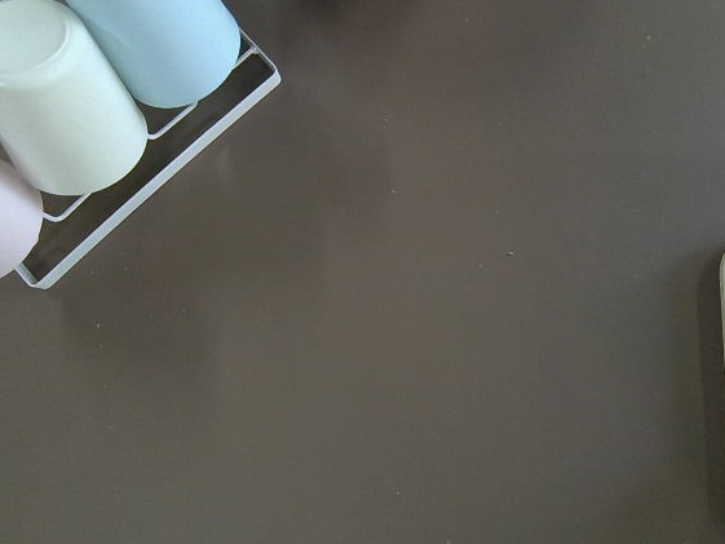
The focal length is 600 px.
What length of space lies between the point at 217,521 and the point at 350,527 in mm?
86

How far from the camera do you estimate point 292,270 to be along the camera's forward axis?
1.348ft

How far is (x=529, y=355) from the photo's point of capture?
15.45 inches

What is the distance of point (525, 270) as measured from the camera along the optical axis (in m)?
0.400

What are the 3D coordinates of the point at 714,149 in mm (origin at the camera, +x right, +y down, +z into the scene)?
(239, -83, 403)

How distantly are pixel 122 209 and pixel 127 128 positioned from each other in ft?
0.357

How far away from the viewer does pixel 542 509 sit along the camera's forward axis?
37.9 centimetres

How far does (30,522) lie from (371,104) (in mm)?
363

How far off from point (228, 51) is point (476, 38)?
18.5 centimetres

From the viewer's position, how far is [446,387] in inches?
15.48

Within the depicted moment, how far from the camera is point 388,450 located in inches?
15.36

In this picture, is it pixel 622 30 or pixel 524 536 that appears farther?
pixel 622 30

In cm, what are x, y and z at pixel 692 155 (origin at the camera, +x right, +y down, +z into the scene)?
(22.4, -7.9, 40.3)

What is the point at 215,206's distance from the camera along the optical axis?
1.380ft

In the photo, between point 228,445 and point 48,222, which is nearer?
point 228,445

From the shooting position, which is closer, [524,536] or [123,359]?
[524,536]

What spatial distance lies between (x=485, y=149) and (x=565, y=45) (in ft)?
0.312

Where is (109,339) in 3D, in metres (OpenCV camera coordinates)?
(-0.172, 0.046, 0.413)

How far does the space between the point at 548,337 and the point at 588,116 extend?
0.155m

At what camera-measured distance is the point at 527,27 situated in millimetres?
424

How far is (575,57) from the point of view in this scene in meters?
0.418
